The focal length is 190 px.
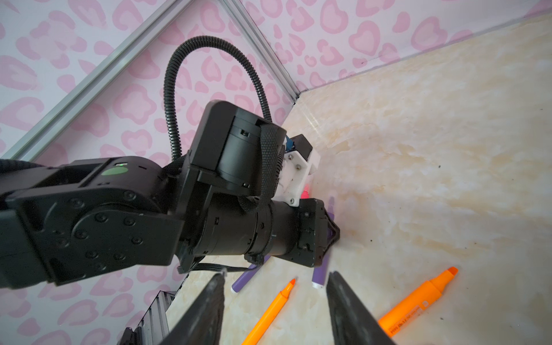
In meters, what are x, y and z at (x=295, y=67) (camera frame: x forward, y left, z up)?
(0.639, -0.071, 0.329)

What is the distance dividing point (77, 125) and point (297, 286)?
544 mm

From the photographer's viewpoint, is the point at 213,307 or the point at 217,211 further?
the point at 217,211

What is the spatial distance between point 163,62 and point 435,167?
0.611 meters

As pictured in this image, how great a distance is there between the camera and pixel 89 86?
0.402 metres

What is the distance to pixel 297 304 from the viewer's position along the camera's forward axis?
27.1 centimetres

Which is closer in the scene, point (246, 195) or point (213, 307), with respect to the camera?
point (213, 307)

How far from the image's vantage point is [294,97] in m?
0.718

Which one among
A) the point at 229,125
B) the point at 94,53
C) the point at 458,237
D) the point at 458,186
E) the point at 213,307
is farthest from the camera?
the point at 94,53

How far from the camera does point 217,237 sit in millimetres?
155

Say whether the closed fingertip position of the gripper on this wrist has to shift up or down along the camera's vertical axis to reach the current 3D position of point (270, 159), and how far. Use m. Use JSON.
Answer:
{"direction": "up", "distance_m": 0.060}

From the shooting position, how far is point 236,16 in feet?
1.862

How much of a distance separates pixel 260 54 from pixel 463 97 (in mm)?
547

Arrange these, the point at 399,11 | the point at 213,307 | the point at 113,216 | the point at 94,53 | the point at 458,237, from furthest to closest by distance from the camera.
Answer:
1. the point at 94,53
2. the point at 399,11
3. the point at 458,237
4. the point at 113,216
5. the point at 213,307

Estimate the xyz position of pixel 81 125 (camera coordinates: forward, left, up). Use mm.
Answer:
(423, 423, 98)

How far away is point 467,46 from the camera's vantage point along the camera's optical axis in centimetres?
32.3

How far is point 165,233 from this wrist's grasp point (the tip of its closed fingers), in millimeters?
76

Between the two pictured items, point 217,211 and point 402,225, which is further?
point 402,225

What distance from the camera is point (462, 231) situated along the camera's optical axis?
200mm

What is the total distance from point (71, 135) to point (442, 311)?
0.670 metres

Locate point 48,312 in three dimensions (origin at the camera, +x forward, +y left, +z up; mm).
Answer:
(417, 490, -282)

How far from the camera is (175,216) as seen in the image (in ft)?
0.430

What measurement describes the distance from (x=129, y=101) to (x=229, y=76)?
27.5 centimetres

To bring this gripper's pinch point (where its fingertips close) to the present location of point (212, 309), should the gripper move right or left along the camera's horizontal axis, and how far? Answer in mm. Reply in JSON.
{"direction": "left", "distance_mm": 24}

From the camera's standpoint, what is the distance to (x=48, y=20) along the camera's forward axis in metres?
0.381

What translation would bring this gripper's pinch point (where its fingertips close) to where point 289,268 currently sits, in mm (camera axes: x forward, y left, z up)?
(216, -25, -93)

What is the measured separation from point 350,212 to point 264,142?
21.3 cm
